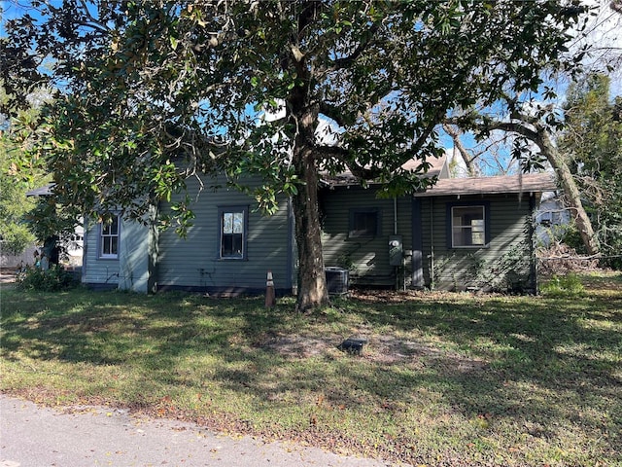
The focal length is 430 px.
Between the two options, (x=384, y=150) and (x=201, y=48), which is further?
(x=384, y=150)

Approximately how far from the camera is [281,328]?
7656 mm

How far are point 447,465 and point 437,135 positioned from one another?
269 inches

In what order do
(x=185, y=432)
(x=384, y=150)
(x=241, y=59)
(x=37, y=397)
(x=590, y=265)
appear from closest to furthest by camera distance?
(x=185, y=432) < (x=37, y=397) < (x=241, y=59) < (x=384, y=150) < (x=590, y=265)

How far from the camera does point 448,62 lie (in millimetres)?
7910

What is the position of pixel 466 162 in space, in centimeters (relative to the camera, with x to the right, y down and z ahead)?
(807, -367, 2233)

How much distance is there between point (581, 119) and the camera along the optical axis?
516 inches

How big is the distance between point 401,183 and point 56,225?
18.3ft

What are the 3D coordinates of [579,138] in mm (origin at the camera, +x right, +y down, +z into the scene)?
(7788, -2746, 12430)

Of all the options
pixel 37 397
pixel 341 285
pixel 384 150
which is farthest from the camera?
pixel 341 285

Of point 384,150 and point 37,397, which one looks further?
point 384,150

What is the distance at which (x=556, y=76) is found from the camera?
9562 mm

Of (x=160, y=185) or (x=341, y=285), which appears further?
(x=341, y=285)

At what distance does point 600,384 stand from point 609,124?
949 centimetres

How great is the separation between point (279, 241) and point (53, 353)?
6.53 m

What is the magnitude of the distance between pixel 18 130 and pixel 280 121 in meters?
3.21

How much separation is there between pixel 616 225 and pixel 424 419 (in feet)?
27.5

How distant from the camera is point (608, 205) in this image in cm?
1044

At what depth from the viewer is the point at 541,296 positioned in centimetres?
1127

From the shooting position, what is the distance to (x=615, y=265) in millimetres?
15586

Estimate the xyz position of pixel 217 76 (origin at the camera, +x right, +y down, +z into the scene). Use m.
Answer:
(-1.46, -2.44, 6.68)

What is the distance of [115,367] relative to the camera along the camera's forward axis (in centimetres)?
586

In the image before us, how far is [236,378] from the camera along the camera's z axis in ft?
17.3
